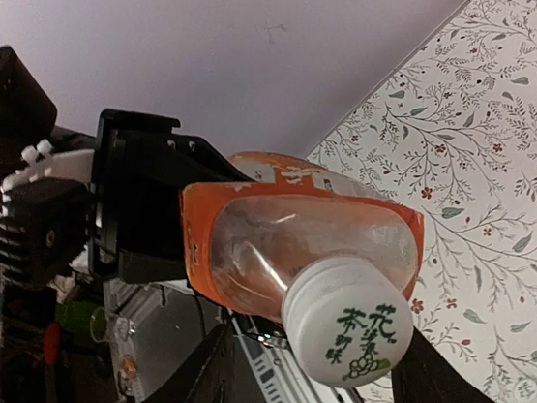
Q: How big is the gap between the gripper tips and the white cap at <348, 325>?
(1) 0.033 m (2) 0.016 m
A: (1)
